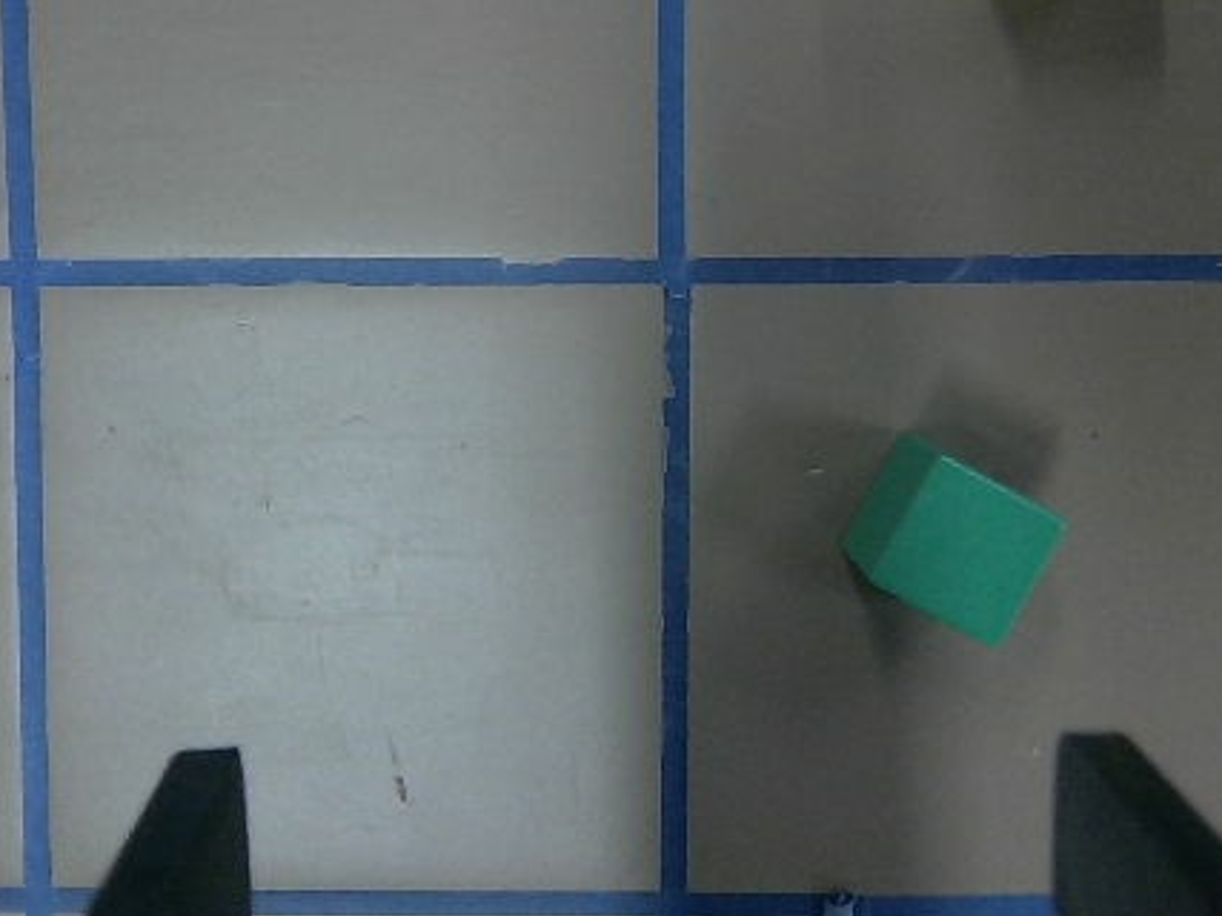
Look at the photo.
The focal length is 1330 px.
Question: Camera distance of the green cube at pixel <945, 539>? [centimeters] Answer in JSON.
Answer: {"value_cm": 43.6}

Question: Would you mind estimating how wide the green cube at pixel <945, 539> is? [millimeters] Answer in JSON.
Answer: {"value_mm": 62}

